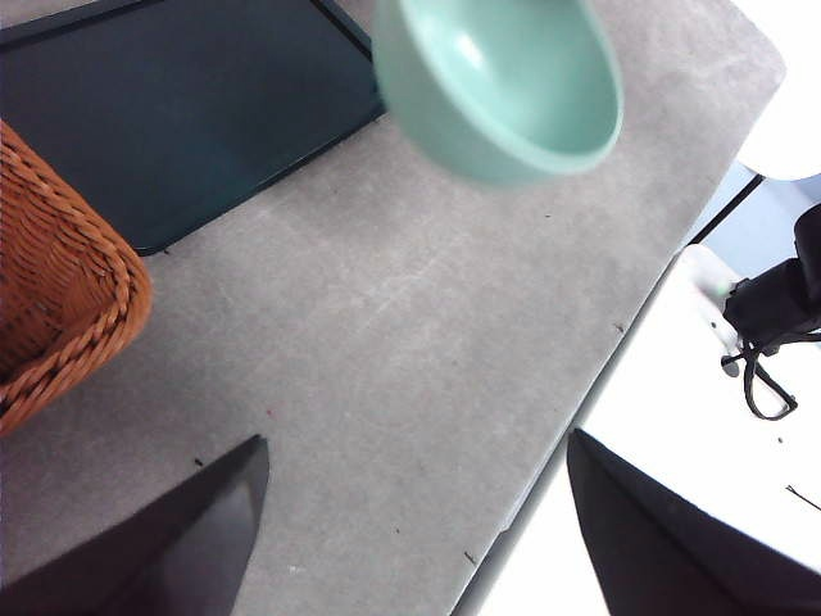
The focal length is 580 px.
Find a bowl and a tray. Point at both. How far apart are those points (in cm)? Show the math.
Bowl: pixel (500, 84), depth ~ 36.7 cm
Tray: pixel (168, 116), depth ~ 36.9 cm
Difference across the image ~ 21.0 cm
Depth difference = 36.9 - 36.7 = 0.2 cm
Distance = sqrt(difference across the image**2 + depth difference**2) = sqrt(21.0**2 + 0.2**2) = 21.0 cm
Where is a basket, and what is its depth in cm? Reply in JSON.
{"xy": [51, 309], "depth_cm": 28.9}
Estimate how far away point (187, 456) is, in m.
0.296
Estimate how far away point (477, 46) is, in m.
0.367
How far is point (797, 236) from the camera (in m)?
0.444
